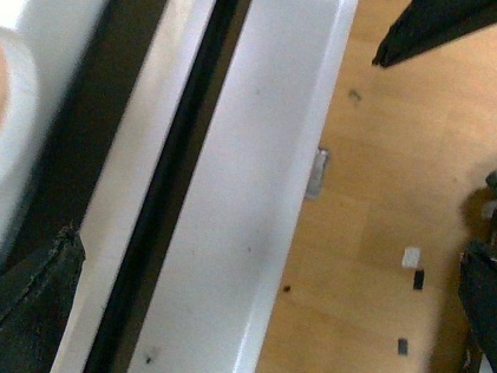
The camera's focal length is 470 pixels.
### Identify whether the handle at (180,141) is left or right of the gripper in the image.
left

### At what distance from the camera does the handle at (180,141) appear? [metres] Number only.
0.12

